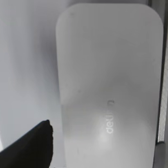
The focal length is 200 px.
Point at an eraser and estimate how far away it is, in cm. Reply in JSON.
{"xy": [110, 82], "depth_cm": 12.5}
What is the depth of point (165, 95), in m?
0.171
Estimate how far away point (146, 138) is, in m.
0.141
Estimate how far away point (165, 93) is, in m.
0.170
